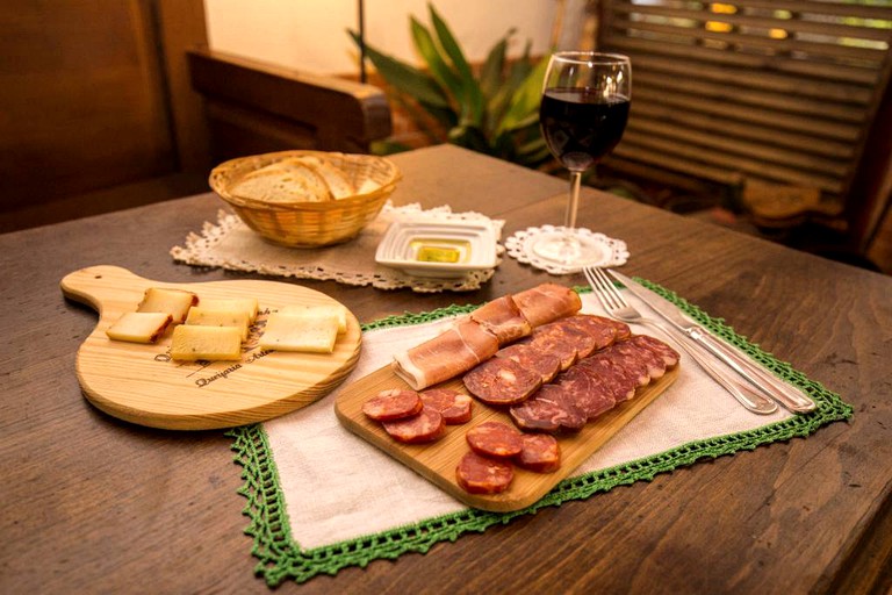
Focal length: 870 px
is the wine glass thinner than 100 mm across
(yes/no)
yes
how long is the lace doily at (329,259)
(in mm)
306
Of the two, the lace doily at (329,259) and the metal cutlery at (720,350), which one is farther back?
lace doily
